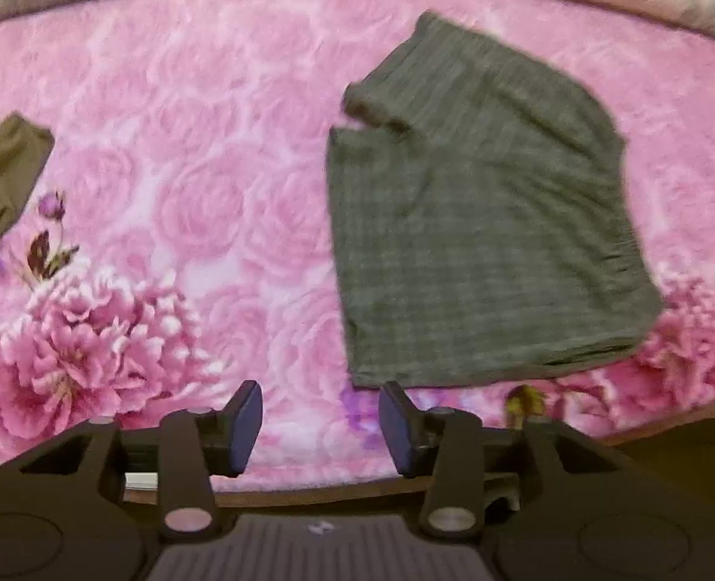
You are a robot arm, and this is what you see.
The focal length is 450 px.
- the point at (x=126, y=212) → the point at (x=422, y=13) length (metres): 0.528
- est. distance the point at (x=549, y=401) to the point at (x=648, y=294) (metres): 0.186
- camera-to-point at (x=648, y=294) distance (metres): 0.434
- depth of the point at (x=126, y=212) (metres): 0.418
